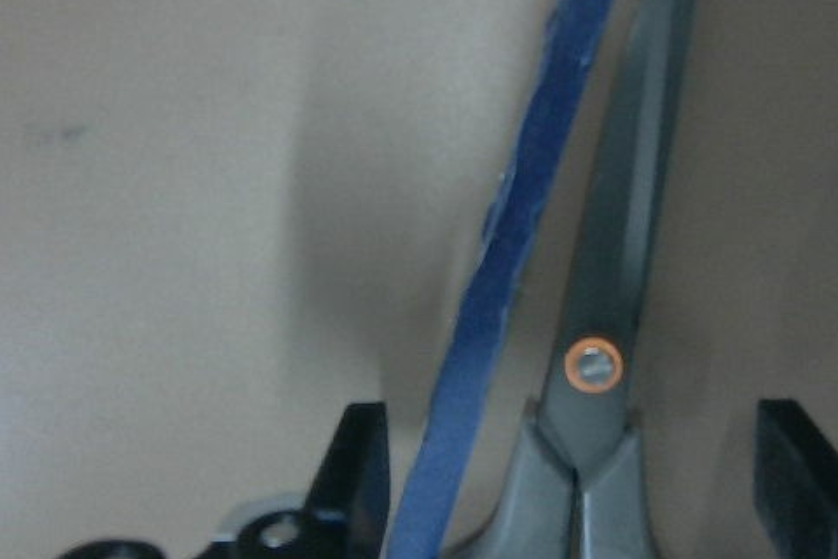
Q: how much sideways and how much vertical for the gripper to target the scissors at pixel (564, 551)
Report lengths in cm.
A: left 0.1 centimetres, down 0.9 centimetres
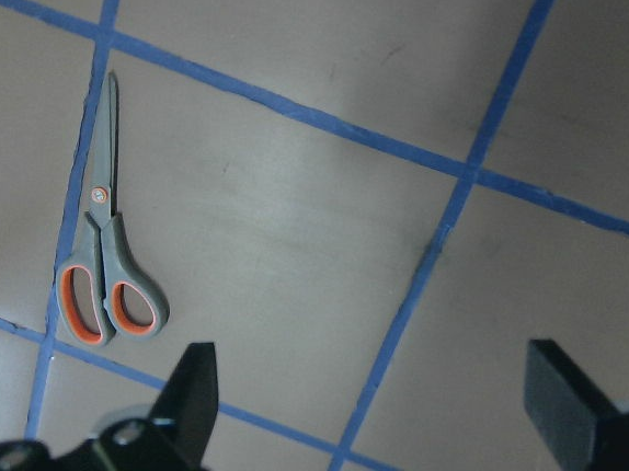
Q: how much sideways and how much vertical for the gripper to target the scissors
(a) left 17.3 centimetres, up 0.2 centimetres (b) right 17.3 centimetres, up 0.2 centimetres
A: a
